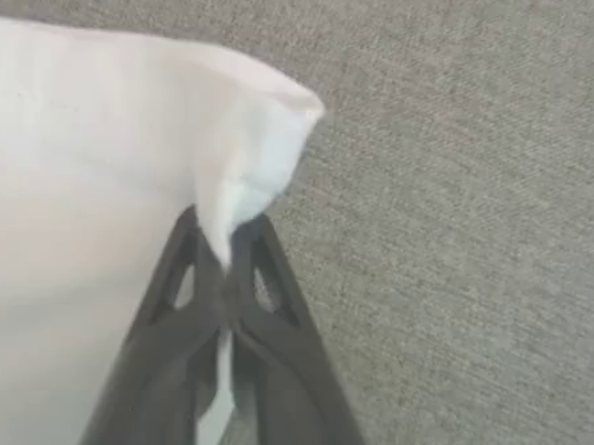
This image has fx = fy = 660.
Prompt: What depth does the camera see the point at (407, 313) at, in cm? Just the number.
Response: 13.3

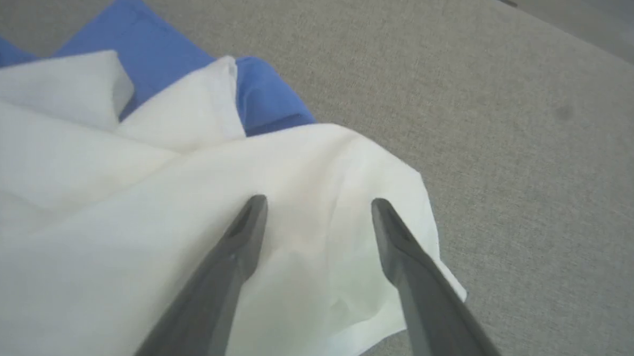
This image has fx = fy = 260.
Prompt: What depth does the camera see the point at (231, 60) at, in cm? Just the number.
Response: 14.7

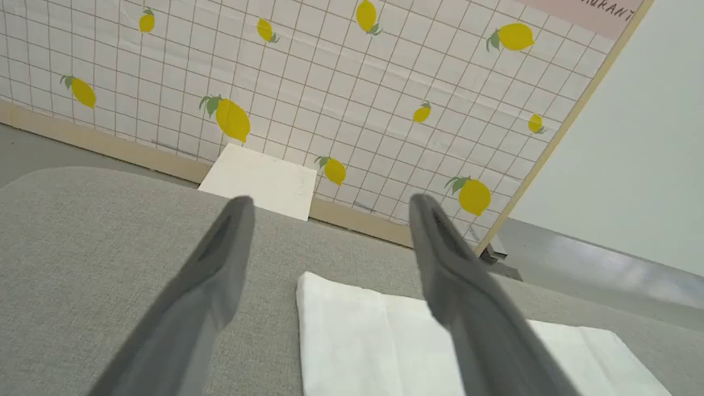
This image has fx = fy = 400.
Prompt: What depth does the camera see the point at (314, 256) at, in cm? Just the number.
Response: 37.5

